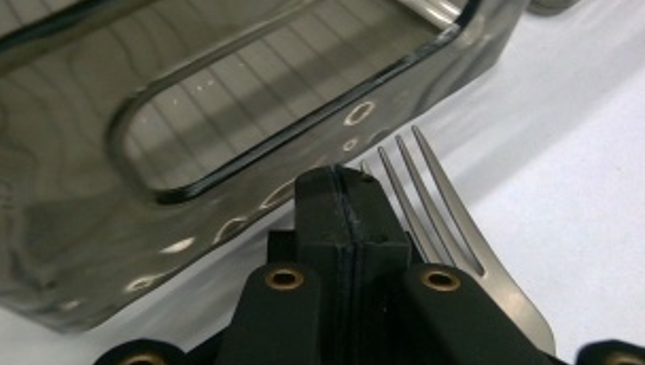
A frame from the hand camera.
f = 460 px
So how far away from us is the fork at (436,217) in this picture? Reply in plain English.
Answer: In this image, the depth of the fork at (436,217) is roughly 11.0 centimetres.
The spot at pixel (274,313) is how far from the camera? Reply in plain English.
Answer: The camera is separated from the spot at pixel (274,313) by 6.1 centimetres.
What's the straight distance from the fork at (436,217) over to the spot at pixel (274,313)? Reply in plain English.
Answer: The vector from the fork at (436,217) to the spot at pixel (274,313) has a length of 5.9 centimetres.
